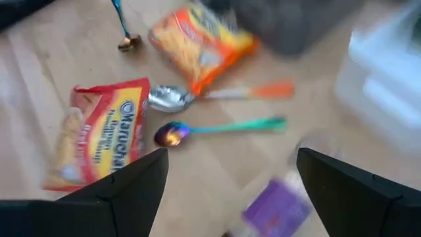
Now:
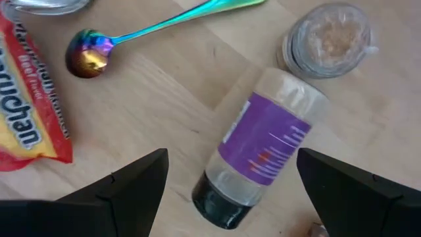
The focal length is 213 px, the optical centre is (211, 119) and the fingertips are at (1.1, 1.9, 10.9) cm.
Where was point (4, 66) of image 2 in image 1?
[128, 127]
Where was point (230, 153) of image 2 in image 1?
[249, 217]
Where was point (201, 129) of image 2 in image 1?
[230, 200]
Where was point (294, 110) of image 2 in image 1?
[296, 193]
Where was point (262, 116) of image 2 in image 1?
[275, 194]
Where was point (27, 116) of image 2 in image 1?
[123, 157]
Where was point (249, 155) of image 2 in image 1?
[263, 220]
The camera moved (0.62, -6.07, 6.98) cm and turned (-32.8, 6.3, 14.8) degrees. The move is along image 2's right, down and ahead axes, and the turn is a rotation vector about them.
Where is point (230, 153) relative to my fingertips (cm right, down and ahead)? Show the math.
Same point in image 1: (249, 217)
Lens distortion: small
Without the rotation = (249, 217) rotated by (32.8, -6.3, -14.8) degrees = (229, 81)
Parallax in y = 81 - 153 = -72 px
Pixels from centre = 81 - 119 = -38 px
Depth = (focal length * move down - pixels from centre * move ahead) / parallax = (213 * (-6.07) - (-38) * 6.98) / (-72) = (-1292.91 - (-265.24)) / (-72) = -1027.67 / (-72) = 14.3 cm
Right of the camera = (x - centre x) * depth / focal length = (230 - 211) * 14.3 / 213 = 1.3 cm
Down from the camera = (y - centre y) * depth / focal length = (153 - 119) * 14.3 / 213 = 2.3 cm
From the fingertips = (right, down, depth) - fingertips = (1.3, 2.3, 14.3) - (1.1, 1.9, 10.9) = (0.2, 0.4, 3.4) cm
If I closed now, would that point be between the fingertips? no
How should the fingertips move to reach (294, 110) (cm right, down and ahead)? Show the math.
Same point in image 1: (296, 193)
Lens distortion: small
Without the rotation = (296, 193) rotated by (32.8, -6.3, -14.8) degrees = (269, 48)
Parallax in y = 48 - 110 = -62 px
Pixels from centre = 48 - 119 = -71 px
Depth = (focal length * move down - pixels from centre * move ahead) / parallax = (213 * (-6.07) - (-71) * 6.98) / (-62) = (-1292.91 - (-495.58)) / (-62) = -797.33 / (-62) = 12.9 cm
Right of the camera = (x - centre x) * depth / focal length = (294 - 211) * 12.9 / 213 = 5.0 cm
Down from the camera = (y - centre y) * depth / focal length = (110 - 119) * 12.9 / 213 = -0.5 cm
From the fingertips = (right, down, depth) - fingertips = (5.0, -0.5, 12.9) - (1.1, 1.9, 10.9) = (3.9, -2.4, 2.0) cm
If I closed now, would that point be between the fingertips? no
